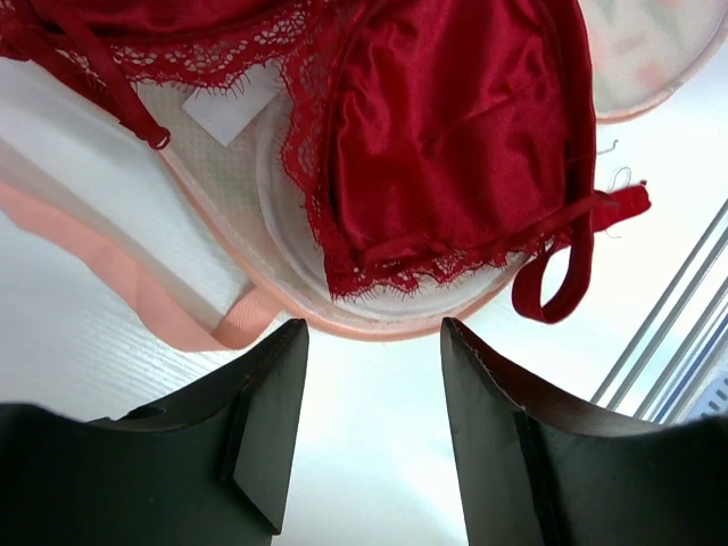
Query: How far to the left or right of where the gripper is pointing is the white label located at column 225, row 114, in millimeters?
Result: Left by 64 mm
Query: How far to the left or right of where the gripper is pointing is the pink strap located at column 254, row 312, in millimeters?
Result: Left by 60 mm
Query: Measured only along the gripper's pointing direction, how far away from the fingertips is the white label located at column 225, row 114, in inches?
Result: Approximately 3.7 in
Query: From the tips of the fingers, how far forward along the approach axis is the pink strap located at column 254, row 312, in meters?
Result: Approximately 0.048 m
